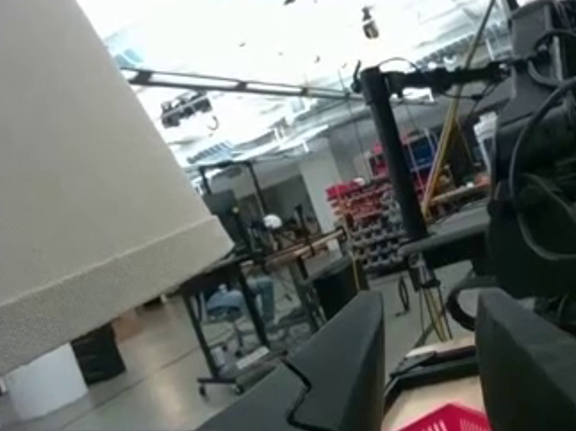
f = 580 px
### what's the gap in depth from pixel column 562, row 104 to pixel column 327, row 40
Approx. 4.42 meters.

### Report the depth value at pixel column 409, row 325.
Approx. 3.31 meters.

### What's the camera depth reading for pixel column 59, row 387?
Approx. 4.51 meters.

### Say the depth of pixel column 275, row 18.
Approx. 4.44 meters.

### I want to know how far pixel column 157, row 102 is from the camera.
Approx. 5.01 meters.

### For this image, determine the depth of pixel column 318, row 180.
Approx. 5.03 meters.

